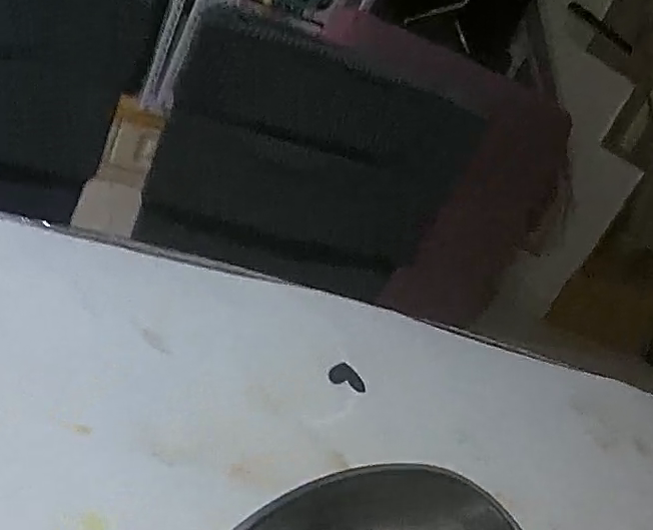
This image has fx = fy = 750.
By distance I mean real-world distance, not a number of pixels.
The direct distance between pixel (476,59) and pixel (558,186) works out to 0.6 m.
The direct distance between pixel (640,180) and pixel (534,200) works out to 0.5 m.
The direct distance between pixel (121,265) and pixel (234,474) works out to 0.2 m.
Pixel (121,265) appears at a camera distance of 0.5 m.
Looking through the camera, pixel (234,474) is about 0.4 m away.
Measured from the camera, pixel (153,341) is 0.4 m away.
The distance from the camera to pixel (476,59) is 2.0 m.
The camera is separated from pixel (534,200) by 2.3 m.
